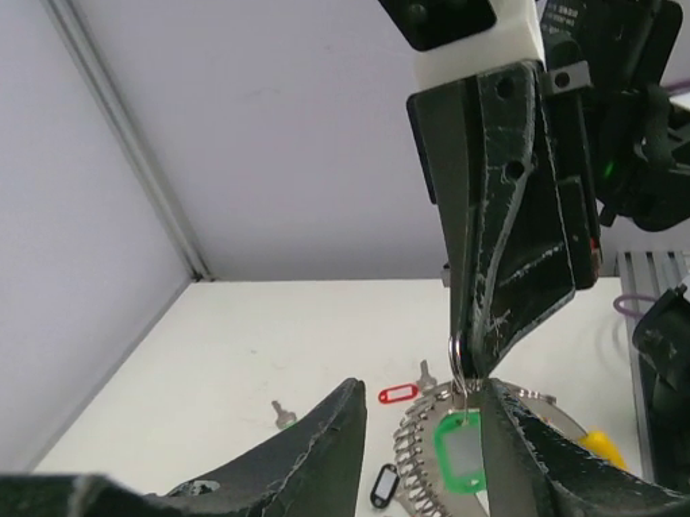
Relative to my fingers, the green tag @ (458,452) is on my right.
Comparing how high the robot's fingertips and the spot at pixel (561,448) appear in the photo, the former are higher.
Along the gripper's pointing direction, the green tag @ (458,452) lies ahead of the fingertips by 0.7 cm.
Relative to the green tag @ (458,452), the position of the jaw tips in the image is higher.
